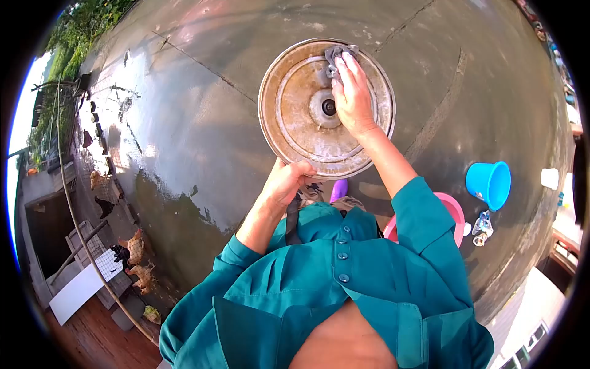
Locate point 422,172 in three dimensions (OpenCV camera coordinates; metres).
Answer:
(0.845, -0.065, 1.104)

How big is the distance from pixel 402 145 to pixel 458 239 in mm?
798

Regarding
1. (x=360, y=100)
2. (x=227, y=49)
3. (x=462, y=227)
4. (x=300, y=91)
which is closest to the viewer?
(x=360, y=100)

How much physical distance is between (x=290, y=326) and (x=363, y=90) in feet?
1.071

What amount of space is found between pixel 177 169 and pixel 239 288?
1.469 m

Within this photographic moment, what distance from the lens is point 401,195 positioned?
279mm

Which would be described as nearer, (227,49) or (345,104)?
(345,104)

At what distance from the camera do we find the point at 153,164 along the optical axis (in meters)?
1.318

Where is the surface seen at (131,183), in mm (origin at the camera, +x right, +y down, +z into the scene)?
(-1745, 10, 1386)

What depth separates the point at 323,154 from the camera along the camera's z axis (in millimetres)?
351

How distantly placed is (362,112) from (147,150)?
182.9 cm

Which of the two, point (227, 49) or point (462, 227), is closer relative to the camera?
point (462, 227)

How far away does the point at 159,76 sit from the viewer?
3.922ft

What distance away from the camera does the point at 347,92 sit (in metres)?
0.275

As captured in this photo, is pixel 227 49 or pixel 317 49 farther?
pixel 227 49

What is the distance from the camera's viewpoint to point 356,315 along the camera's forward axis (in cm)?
15.5

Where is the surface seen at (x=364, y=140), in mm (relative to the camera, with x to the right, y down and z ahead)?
(107, -69, 292)

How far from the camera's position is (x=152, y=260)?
162.1 centimetres

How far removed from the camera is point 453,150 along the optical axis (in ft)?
3.336

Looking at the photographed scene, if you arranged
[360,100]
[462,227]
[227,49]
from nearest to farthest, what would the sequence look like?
1. [360,100]
2. [462,227]
3. [227,49]

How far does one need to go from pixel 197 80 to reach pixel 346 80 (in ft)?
4.653

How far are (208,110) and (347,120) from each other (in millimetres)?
1251

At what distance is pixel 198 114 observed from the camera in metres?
1.219
